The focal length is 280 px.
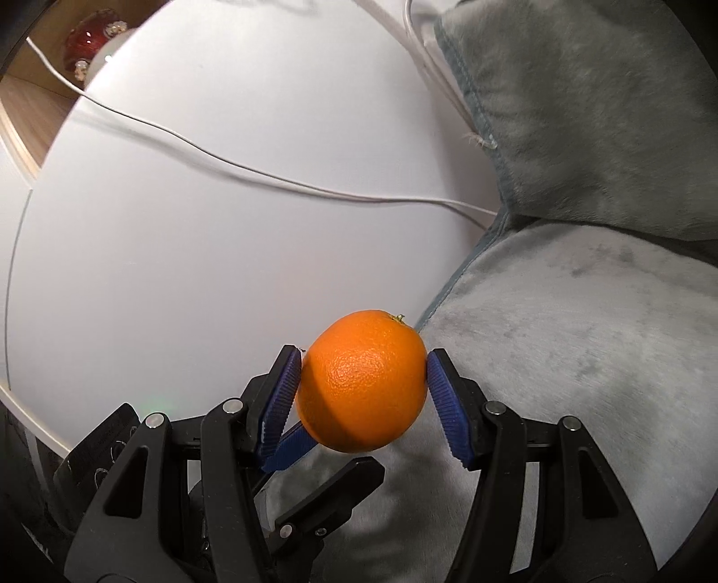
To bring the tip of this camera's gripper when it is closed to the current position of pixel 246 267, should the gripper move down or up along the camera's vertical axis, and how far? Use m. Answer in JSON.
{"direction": "up", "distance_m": 0.048}

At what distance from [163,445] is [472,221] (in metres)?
0.279

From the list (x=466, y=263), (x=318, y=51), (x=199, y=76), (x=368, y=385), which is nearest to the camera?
(x=368, y=385)

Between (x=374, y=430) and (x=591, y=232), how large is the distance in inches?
8.49

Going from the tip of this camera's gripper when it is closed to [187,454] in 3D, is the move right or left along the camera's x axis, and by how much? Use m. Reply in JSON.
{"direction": "left", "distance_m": 0.053}

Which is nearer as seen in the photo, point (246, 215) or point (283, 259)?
point (246, 215)

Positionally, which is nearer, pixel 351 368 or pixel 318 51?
pixel 351 368

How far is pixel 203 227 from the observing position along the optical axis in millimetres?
171

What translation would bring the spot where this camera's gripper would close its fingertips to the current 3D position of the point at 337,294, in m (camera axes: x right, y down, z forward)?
(-0.020, -0.027, 0.097)

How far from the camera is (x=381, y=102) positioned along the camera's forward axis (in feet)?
0.618

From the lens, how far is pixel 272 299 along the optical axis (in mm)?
207

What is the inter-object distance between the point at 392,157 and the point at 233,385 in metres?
0.237

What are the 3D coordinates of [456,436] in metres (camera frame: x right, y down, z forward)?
(0.030, 0.048, 0.073)

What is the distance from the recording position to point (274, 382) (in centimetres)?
9.0

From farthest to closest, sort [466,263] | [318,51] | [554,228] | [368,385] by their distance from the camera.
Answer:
[466,263], [554,228], [318,51], [368,385]

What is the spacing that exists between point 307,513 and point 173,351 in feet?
0.564

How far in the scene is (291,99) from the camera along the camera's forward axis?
165 mm

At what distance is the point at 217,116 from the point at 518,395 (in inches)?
10.99

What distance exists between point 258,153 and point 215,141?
3.4 cm

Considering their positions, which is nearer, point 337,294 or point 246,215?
point 246,215

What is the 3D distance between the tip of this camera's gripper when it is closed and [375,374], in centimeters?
2.2

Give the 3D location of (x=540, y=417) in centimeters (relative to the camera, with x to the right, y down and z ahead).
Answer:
(11.0, 8.2, 12.8)

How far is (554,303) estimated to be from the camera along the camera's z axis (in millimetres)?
164

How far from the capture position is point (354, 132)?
190mm

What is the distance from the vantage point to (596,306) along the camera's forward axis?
136 millimetres

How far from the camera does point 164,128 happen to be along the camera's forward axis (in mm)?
135

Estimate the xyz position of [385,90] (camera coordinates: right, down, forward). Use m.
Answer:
(0.020, -0.158, 0.186)
